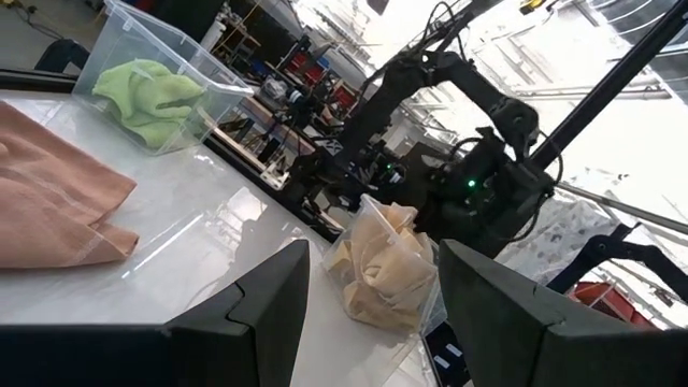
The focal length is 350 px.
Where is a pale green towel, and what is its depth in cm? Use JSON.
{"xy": [154, 95], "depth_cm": 51.3}
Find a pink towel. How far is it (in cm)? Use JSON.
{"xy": [62, 191], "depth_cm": 31.7}
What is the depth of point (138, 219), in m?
0.396
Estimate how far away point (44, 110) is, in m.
0.436
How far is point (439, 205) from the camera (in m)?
0.645
